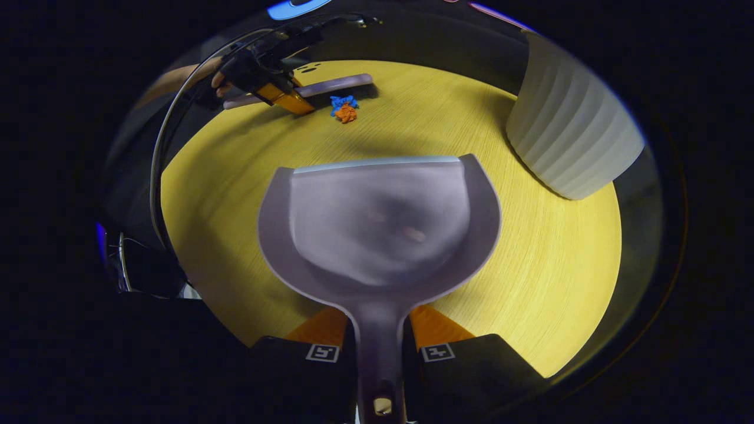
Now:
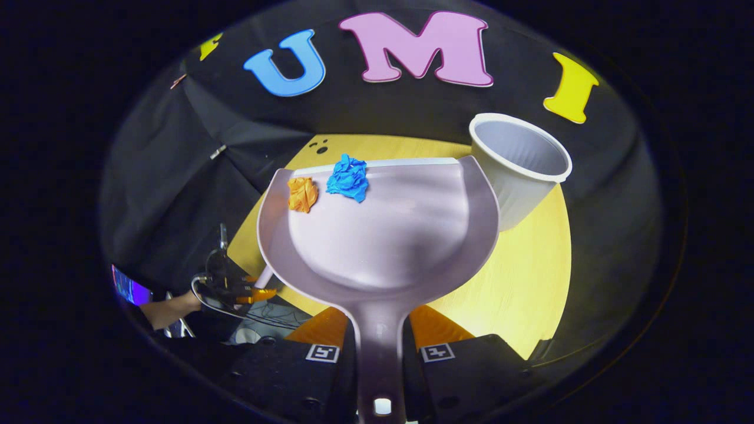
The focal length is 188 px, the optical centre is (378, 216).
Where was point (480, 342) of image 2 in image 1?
on the gripper
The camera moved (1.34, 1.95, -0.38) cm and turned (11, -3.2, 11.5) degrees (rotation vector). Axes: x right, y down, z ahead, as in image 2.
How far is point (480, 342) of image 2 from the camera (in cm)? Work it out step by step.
Match in image 1: it moves with the camera, so can't triangulate
Estimated depth ~ 5.9 cm
